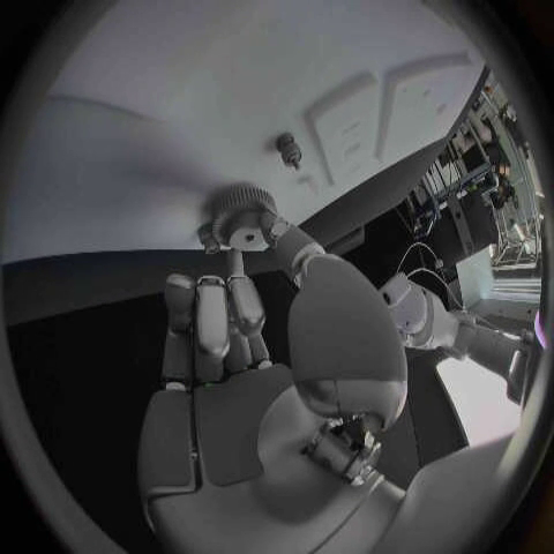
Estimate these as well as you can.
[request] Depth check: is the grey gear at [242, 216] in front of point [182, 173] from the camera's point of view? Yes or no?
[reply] no
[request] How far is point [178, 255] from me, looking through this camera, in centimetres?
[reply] 16.8 cm
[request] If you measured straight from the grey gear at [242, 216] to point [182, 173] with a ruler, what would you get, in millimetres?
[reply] 52 mm
